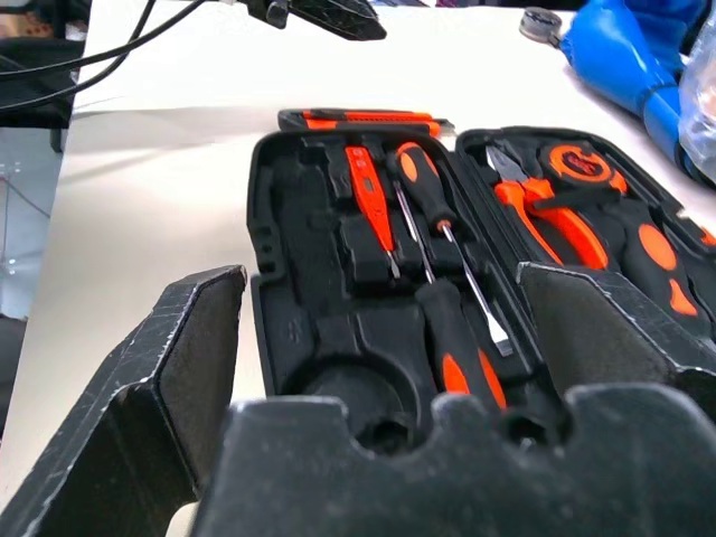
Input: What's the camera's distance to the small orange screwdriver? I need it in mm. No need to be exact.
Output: 290 mm
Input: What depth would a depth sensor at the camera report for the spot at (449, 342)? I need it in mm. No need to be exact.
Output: 214 mm
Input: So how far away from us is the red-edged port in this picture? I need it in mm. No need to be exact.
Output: No red-edged port visible
